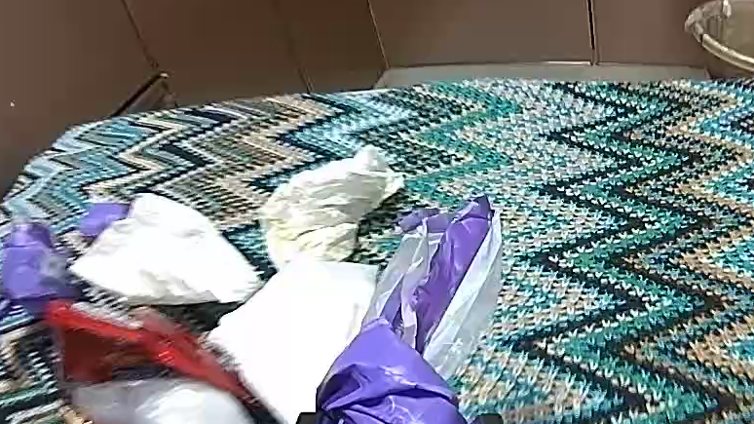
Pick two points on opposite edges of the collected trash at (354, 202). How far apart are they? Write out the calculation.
Real size ≈ 6.9 cm
Edge pixels: (265, 238), (403, 184)
Size in the image = √((403 − 265)² + (238 − 184)²) = 148 px
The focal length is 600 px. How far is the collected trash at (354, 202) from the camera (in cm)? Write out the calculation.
Depth = focal length × real size / size in the image = 600 × 6.9 / 148 = 28.0 cm
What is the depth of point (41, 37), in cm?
49.0
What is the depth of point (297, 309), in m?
0.224
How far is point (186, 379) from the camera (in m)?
0.196
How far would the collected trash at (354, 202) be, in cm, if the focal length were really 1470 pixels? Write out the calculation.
Depth = focal length × real size / size in the image = 1470 × 6.9 / 148 = 68.5 cm
